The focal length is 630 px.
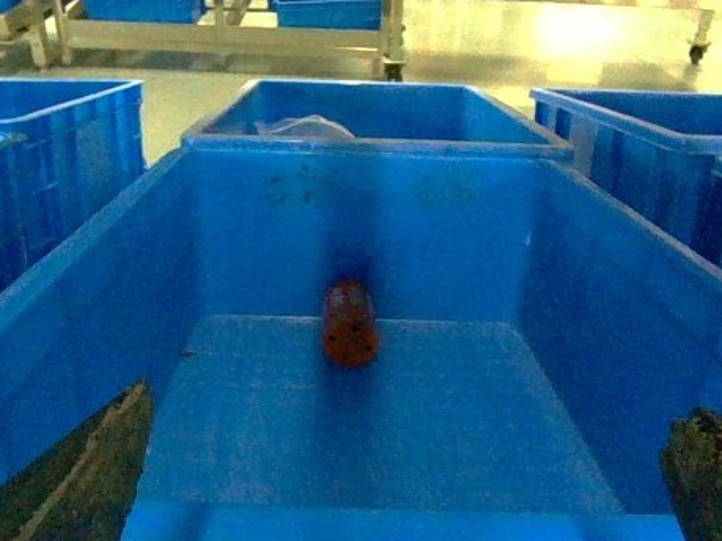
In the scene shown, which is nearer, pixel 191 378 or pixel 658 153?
pixel 191 378

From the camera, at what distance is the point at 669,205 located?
0.61 metres

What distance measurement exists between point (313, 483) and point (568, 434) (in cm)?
17.9

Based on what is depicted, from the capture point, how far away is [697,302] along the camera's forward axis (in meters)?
0.31

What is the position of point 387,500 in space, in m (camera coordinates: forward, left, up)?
(0.387, -0.016, -0.141)

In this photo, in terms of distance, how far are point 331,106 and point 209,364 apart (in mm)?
571

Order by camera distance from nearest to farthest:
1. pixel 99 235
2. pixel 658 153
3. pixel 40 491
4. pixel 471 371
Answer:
pixel 40 491, pixel 99 235, pixel 471 371, pixel 658 153

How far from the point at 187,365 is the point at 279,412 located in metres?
0.09

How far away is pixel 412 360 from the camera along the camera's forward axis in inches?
20.80

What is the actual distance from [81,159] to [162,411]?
1.388 feet

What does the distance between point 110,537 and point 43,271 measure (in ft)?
0.72

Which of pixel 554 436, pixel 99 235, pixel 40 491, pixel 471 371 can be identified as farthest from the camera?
pixel 471 371

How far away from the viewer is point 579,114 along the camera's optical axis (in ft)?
2.66

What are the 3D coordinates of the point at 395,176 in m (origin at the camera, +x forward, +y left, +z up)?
(0.535, -0.029, 0.079)

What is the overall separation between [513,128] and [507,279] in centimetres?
22.5

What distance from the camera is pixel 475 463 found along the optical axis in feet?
1.38

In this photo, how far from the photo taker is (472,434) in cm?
44.5

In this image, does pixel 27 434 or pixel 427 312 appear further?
pixel 427 312

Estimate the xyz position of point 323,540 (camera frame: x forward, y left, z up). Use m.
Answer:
(0.154, 0.009, -0.066)

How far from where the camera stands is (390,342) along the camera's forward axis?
55.2cm

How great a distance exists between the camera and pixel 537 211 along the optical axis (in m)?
0.54

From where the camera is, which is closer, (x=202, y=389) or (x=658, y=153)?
(x=202, y=389)

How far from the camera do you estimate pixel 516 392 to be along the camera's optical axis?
490 millimetres
